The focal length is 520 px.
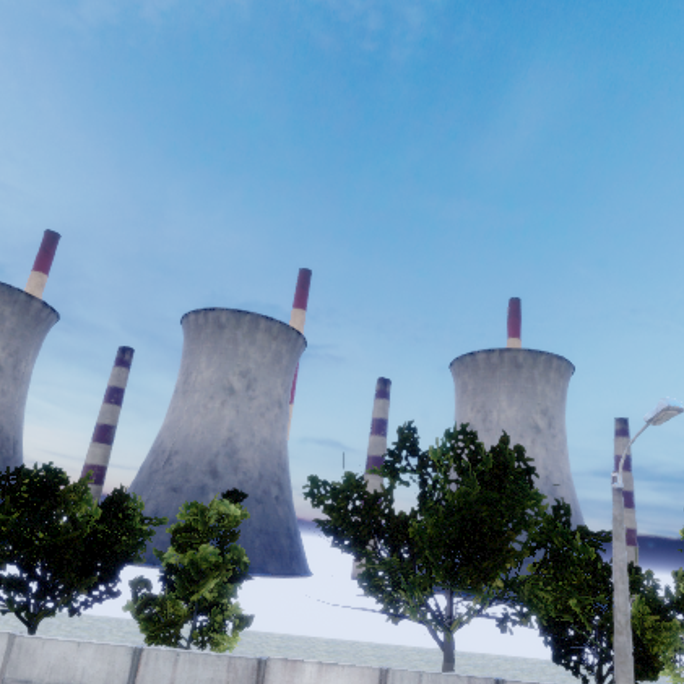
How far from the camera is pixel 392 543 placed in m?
17.6

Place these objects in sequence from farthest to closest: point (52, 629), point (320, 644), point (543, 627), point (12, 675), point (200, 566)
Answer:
point (320, 644) → point (52, 629) → point (543, 627) → point (200, 566) → point (12, 675)

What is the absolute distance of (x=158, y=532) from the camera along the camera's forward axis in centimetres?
7699

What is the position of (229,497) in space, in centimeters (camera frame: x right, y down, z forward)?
(-395, 586, 1854)

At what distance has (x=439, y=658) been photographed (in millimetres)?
31553

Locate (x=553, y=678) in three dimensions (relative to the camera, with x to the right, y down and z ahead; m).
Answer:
(12.86, 20.68, 29.13)

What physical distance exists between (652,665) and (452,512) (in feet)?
32.0

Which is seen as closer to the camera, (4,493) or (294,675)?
(294,675)

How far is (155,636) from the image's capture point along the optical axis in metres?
15.9

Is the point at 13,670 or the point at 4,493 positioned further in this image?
the point at 4,493

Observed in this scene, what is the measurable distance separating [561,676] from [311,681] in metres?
26.3

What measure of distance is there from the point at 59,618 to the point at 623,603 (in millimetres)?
34702

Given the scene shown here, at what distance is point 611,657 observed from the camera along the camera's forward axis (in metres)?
16.5

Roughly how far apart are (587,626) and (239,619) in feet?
38.2

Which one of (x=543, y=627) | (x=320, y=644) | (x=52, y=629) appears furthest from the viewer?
(x=320, y=644)

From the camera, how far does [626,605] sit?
11.4m

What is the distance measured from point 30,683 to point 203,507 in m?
7.16

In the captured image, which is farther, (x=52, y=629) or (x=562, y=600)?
(x=52, y=629)

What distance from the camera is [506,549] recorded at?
12.8 meters

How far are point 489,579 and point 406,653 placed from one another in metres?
24.1

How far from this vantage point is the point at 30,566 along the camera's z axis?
1535 cm

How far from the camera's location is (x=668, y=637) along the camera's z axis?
14579 millimetres

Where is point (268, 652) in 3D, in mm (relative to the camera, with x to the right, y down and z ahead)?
(-4131, 18329, 28974)
